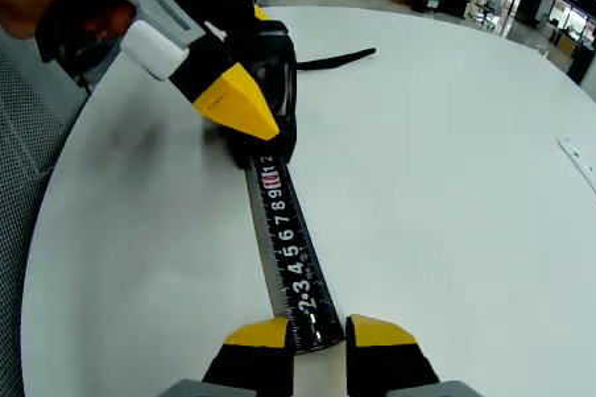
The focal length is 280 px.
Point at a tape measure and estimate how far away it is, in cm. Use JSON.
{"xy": [298, 289], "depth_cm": 12.0}
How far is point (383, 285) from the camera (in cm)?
14.4
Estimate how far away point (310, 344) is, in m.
0.103
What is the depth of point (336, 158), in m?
0.202
